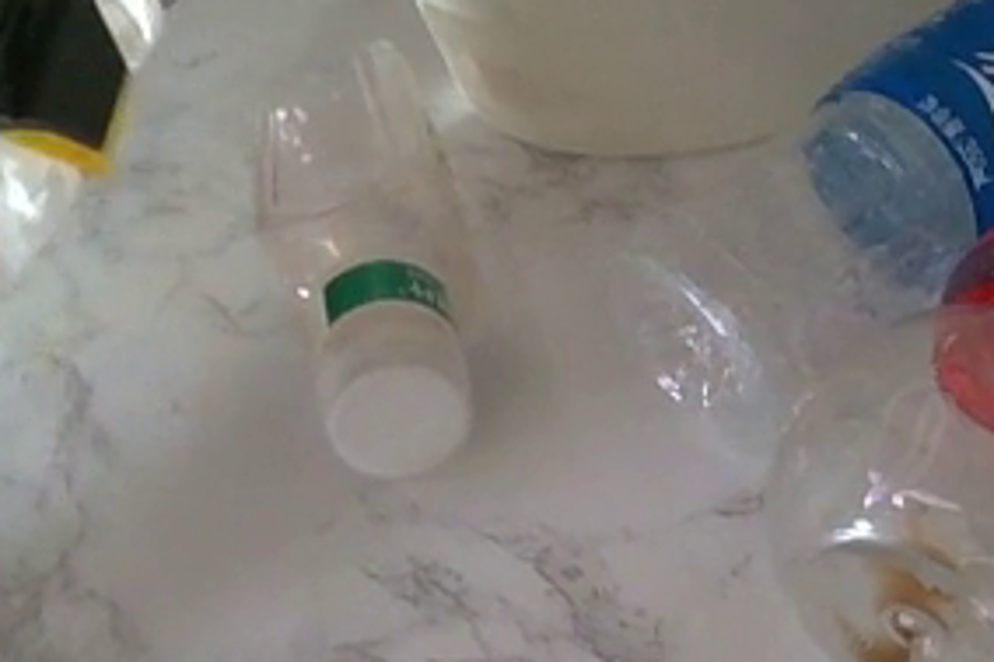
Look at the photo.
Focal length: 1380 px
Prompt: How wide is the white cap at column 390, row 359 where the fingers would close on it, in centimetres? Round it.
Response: roughly 4 centimetres

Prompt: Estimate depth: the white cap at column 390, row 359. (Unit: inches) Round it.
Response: roughly 14 inches

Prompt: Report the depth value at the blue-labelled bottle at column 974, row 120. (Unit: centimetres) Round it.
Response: roughly 31 centimetres

